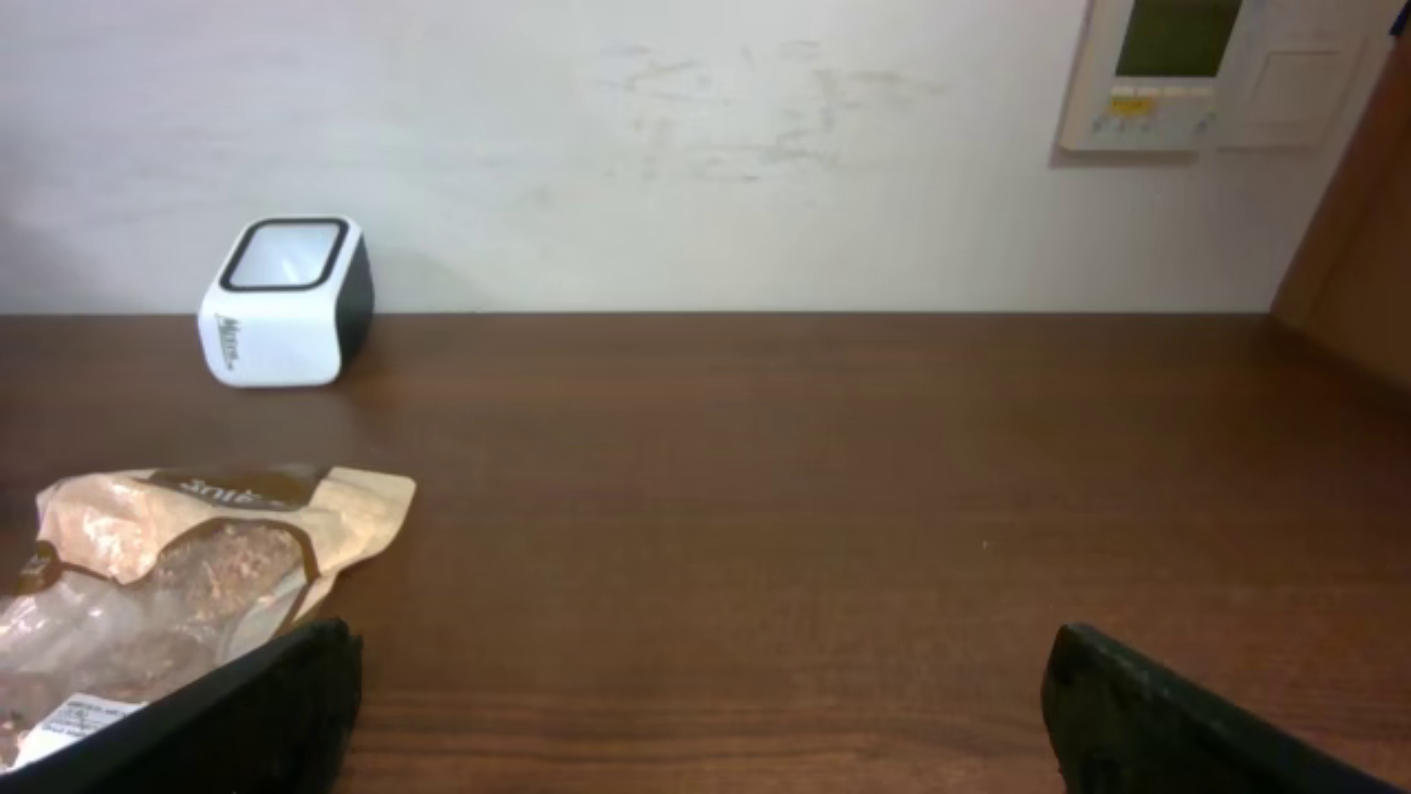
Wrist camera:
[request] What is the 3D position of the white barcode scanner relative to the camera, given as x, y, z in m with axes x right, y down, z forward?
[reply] [-0.278, -0.059, 0.481]
